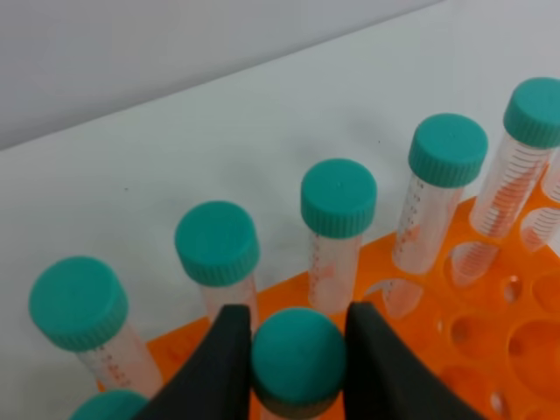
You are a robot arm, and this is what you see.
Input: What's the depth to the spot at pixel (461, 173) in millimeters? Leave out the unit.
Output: 150
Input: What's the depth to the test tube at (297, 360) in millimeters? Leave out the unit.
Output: 107
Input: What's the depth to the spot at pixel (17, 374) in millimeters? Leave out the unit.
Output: 233
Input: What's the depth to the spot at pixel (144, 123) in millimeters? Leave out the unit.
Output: 326
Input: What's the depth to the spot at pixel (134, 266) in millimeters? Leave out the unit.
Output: 265
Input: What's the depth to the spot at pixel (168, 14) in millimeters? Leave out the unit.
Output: 304
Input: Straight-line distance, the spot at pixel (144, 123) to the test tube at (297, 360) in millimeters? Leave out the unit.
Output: 251
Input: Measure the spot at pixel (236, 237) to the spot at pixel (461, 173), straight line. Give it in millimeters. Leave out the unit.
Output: 66
